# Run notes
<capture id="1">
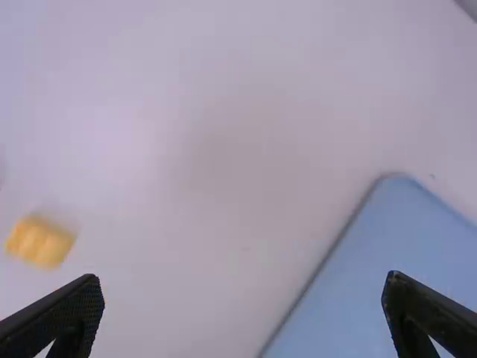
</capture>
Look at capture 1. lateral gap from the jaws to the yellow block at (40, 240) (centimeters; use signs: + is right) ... -18.5
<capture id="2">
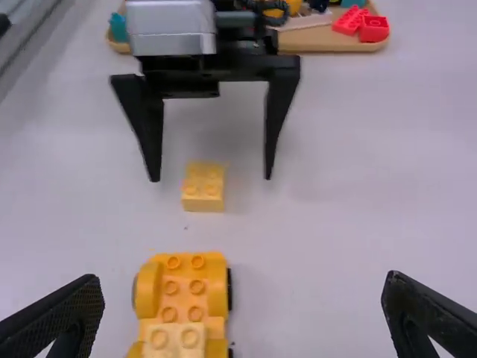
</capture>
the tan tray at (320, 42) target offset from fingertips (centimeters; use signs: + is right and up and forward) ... (10.7, 7.2, 36.3)
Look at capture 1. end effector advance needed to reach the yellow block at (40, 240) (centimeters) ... 14.6
